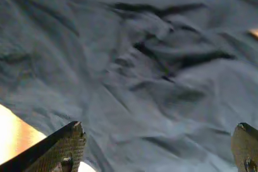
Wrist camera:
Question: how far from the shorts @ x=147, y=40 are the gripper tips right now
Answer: 16.6 centimetres.

